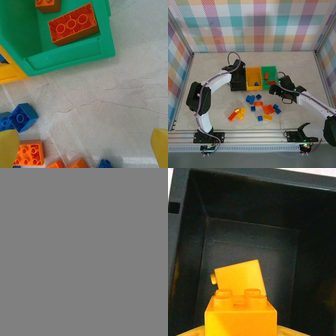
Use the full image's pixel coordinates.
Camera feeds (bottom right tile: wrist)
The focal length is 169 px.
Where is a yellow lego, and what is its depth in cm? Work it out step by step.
Location: (241, 335)
Edges: (205, 331), (276, 331)
Size in the image = 276 − 205 = 71 px
Physical size ≈ 3.1 cm
Depth = focal length × physical size / size in the image = 169 × 3.1 / 71 = 7.4 cm
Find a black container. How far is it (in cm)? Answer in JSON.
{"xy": [169, 275], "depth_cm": 9.8}
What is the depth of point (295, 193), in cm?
11.3
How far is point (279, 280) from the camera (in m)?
0.177
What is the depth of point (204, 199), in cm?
13.8
